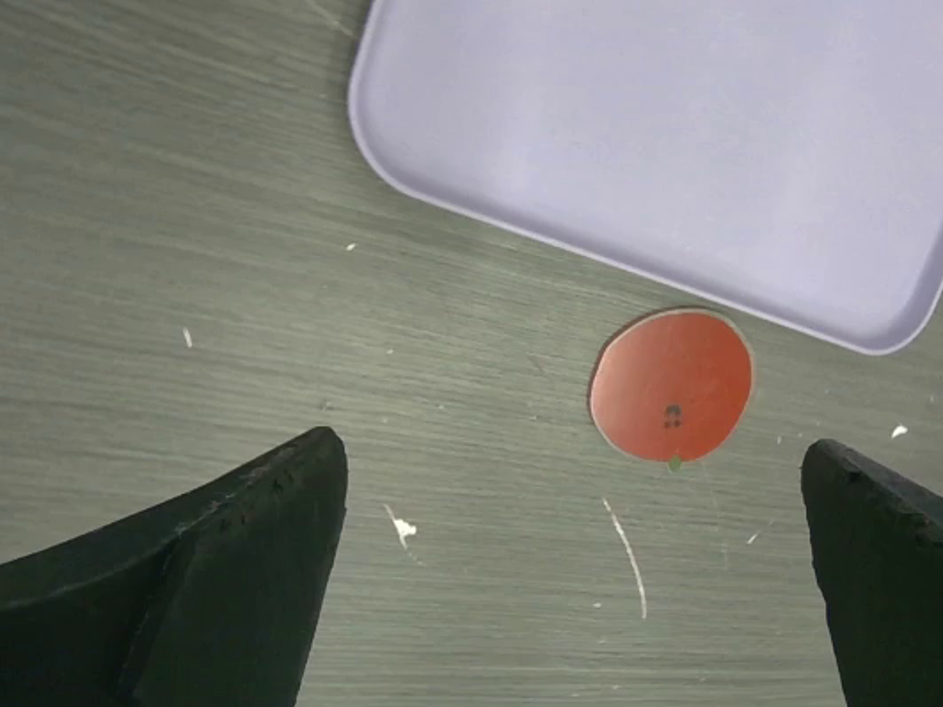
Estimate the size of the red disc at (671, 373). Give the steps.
True size ~ 7.5 cm
Edges: (671, 311), (671, 459)
Apparent size = 459 - 311 = 148 px
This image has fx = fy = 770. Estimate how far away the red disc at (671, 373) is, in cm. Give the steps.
Distance from the camera = focal length * true size / apparent size = 770 * 7.5 / 148 = 39.0 cm
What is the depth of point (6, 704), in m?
0.062
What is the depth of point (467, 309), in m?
0.325
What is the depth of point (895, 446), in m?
0.440
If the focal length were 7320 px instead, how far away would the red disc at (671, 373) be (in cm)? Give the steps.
Distance from the camera = focal length * true size / apparent size = 7320 * 7.5 / 148 = 370.9 cm
